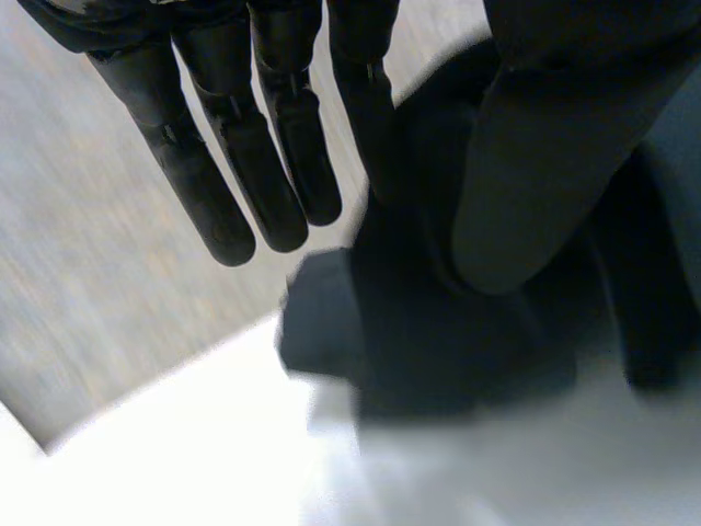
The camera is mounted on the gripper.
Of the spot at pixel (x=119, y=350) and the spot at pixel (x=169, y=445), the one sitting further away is the spot at pixel (x=119, y=350).
